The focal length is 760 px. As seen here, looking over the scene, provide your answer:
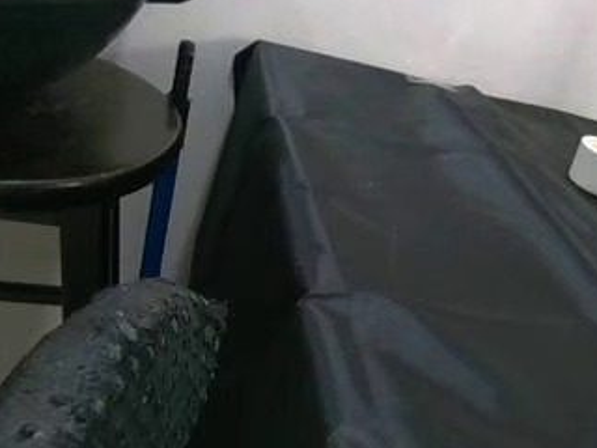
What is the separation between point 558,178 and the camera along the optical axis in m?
0.634

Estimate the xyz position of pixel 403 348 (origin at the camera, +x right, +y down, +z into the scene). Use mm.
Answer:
(48, 56, 339)

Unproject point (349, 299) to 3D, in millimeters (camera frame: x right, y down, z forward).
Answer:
(25, 37, 368)

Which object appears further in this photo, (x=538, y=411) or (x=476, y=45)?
(x=476, y=45)

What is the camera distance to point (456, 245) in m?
0.448

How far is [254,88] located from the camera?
687mm

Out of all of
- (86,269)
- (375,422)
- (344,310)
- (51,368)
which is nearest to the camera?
(51,368)

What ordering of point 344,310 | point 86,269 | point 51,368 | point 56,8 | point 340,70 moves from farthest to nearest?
1. point 340,70
2. point 86,269
3. point 56,8
4. point 344,310
5. point 51,368

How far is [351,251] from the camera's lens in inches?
16.20

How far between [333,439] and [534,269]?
0.203 m

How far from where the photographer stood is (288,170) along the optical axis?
0.508 meters

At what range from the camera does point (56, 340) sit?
0.078 meters

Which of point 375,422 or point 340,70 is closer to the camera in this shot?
point 375,422

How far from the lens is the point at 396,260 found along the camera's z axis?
412 mm

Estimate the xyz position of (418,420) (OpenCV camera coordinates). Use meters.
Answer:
(0.048, 0.079, 0.298)

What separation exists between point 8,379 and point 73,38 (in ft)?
1.439

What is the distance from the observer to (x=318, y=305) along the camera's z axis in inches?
14.45

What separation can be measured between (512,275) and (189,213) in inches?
19.69

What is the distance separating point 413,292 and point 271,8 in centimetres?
47.6

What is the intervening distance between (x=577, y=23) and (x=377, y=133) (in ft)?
1.206

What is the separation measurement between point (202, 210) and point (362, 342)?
1.751 feet

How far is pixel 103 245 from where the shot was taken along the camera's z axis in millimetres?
564

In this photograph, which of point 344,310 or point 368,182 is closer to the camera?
point 344,310
